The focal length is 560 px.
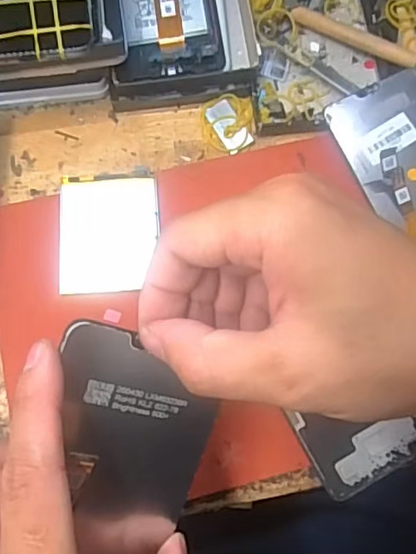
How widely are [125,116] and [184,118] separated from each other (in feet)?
0.14

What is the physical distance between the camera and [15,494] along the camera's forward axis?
178mm

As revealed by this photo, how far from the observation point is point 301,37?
16.02 inches

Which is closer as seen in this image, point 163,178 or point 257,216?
point 257,216

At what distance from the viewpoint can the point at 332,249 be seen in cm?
17.0

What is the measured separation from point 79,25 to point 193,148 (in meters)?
0.11

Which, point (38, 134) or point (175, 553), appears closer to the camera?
point (175, 553)

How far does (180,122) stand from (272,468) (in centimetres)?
23.6

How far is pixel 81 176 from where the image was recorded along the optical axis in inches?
14.50

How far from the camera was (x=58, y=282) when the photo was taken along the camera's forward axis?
0.35 meters

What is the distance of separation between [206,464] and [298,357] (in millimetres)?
171

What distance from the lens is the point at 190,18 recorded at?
1.217ft

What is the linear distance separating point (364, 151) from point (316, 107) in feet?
0.16

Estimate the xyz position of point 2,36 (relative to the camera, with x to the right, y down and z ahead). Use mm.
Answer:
(-118, -138, 309)

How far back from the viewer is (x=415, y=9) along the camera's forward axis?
1.319 feet

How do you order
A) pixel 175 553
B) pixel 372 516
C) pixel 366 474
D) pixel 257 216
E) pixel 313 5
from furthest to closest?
pixel 372 516, pixel 313 5, pixel 366 474, pixel 175 553, pixel 257 216

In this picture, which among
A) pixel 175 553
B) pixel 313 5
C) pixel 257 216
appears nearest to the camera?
pixel 257 216

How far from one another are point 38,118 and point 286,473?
0.938ft

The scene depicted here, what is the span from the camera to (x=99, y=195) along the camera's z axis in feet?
1.20

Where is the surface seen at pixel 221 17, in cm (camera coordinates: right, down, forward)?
(1.0, -18.3, 38.5)

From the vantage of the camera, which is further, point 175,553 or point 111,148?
point 111,148

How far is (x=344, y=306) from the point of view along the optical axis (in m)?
0.17

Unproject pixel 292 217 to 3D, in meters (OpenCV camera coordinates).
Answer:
(0.026, -0.019, 0.172)
